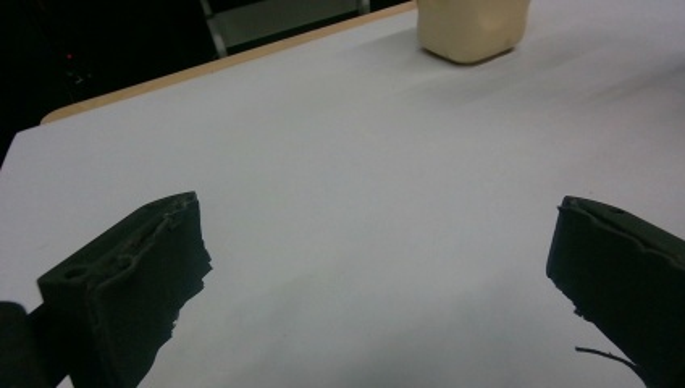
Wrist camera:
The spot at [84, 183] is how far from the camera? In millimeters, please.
265 millimeters
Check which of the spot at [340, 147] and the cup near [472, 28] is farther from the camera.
The cup near [472, 28]
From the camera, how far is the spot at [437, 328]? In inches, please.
5.9 inches
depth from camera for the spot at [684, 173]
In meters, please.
0.197 meters
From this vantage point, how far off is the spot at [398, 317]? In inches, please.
6.1 inches
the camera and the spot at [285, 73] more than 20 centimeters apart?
Yes
